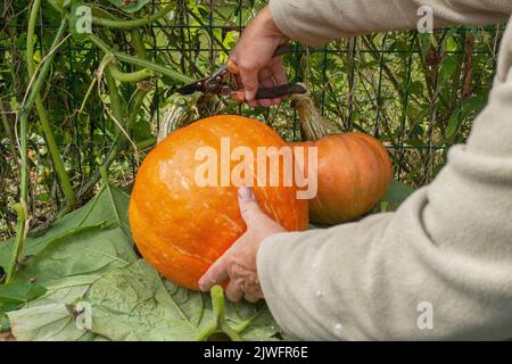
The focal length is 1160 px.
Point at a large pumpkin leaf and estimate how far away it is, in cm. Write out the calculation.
Pixel: (168, 311)
Endpoints: (84, 297), (278, 327)
Span in the image = sqrt((278 - 84)^2 + (327 - 297)^2) = 196 px
Physical span ≈ 28.7 cm
Distance from the camera = focal length * physical span / span in the image = 1160 * 28.7 / 196 = 169.9 cm
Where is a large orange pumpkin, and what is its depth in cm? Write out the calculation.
Pixel: (196, 208)
Endpoints: (143, 256), (273, 131)
Span in the image = sqrt((273 - 143)^2 + (256 - 131)^2) = 180 px
Physical span ≈ 27.2 cm
Distance from the camera = focal length * physical span / span in the image = 1160 * 27.2 / 180 = 175.3 cm
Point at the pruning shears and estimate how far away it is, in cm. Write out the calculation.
Pixel: (234, 85)
Endpoints: (176, 90), (300, 83)
Span in the image = sqrt((300 - 176)^2 + (90 - 83)^2) = 124 px
Physical span ≈ 20.7 cm
Distance from the camera = focal length * physical span / span in the image = 1160 * 20.7 / 124 = 193.6 cm
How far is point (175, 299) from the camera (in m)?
1.764
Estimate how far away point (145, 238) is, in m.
1.777
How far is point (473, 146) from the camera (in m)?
1.343
